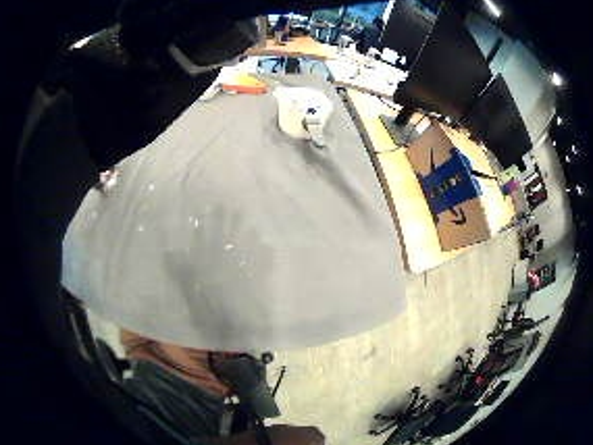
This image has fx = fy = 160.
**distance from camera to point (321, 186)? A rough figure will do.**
Around 328 mm

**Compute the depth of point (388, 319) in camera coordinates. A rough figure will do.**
Around 270 mm

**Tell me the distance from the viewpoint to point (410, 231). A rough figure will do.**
Around 381 mm

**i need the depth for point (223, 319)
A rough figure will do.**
Around 220 mm

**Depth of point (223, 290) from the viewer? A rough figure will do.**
Around 234 mm

